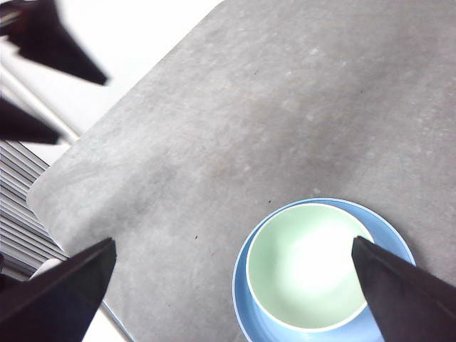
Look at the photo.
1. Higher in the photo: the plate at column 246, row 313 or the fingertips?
the fingertips
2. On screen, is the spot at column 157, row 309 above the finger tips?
no
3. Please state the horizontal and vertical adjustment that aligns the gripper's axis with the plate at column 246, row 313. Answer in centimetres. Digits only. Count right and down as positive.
(1.4, 21.3)
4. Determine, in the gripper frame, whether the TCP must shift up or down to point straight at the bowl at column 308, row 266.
down
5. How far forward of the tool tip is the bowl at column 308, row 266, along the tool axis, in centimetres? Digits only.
21.3
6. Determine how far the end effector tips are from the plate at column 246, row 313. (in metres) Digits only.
0.278
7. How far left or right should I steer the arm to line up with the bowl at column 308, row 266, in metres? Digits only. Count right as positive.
0.089
